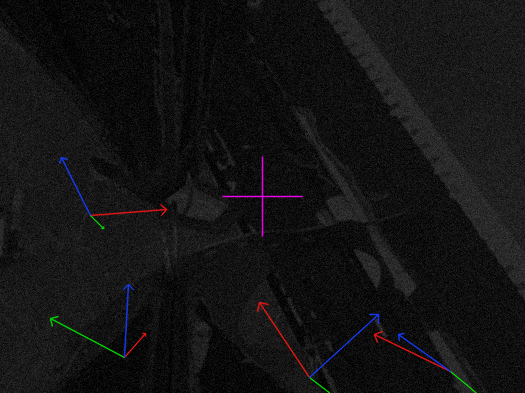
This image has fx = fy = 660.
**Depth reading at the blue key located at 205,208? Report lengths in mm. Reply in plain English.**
Measured from the camera, the blue key located at 205,208 is 161 mm away.

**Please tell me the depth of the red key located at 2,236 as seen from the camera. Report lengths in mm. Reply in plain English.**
The red key located at 2,236 has a depth from the camera of 412 mm.

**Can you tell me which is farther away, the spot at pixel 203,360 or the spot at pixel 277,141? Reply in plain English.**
From the camera's viewpoint, the farther of the spot at pixel 203,360 and the spot at pixel 277,141 is the spot at pixel 277,141.

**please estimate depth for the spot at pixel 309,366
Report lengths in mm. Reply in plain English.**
The spot at pixel 309,366 is at a depth of 368 mm.

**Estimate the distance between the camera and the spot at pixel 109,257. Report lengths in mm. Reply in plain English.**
The distance from the camera to the spot at pixel 109,257 is 406 mm.

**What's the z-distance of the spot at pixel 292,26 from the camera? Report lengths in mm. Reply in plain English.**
Along the camera's viewing axis, the spot at pixel 292,26 is 455 mm out.

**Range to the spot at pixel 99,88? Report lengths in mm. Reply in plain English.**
Relative to the camera, the spot at pixel 99,88 sits at a depth of 143 mm.

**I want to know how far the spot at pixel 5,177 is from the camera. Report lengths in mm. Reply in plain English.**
The distance between the lens and the spot at pixel 5,177 is 440 mm.

